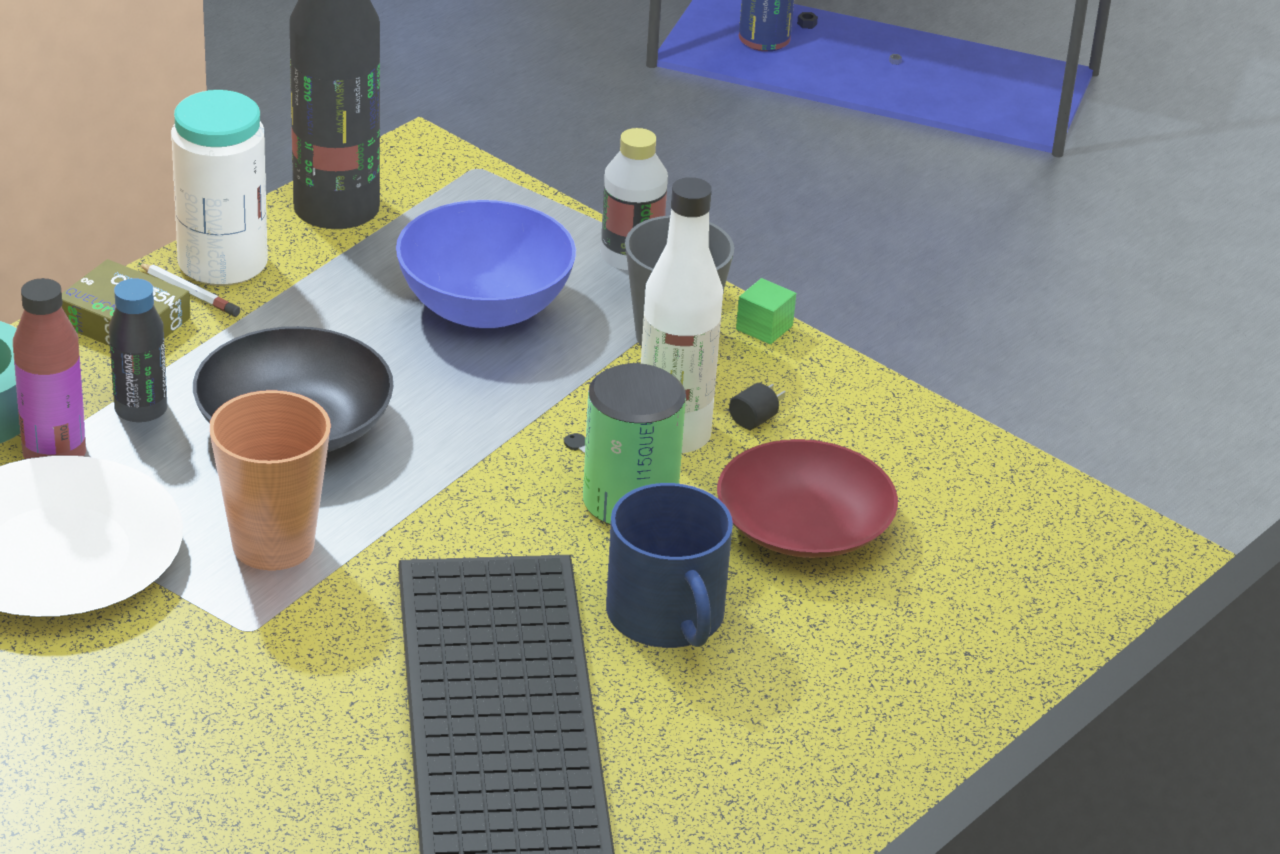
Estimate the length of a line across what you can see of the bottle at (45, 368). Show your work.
True size ≈ 4.9 cm
Edges: (15, 371), (80, 365)
Apparent size = √((80 − 15)² + (371 − 365)²) = 65 px
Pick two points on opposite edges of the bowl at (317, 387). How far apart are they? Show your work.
True size ≈ 15.3 cm
Edges: (203, 360), (387, 404)
Apparent size = √((387 − 203)² + (404 − 360)²) = 189 px
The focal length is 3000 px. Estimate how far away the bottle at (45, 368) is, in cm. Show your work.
Depth = focal length × true size / apparent size = 3000 × 4.9 / 65 = 226.2 cm
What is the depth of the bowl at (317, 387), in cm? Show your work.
Depth = focal length × true size / apparent size = 3000 × 15.3 / 189 = 242.9 cm
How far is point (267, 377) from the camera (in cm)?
242.0
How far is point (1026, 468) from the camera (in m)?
2.39
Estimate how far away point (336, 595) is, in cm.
222.5
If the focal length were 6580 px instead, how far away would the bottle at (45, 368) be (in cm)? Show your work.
Depth = focal length × true size / apparent size = 6580 × 4.9 / 65 = 496.0 cm
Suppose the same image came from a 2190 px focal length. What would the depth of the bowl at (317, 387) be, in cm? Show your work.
Depth = focal length × true size / apparent size = 2190 × 15.3 / 189 = 177.3 cm
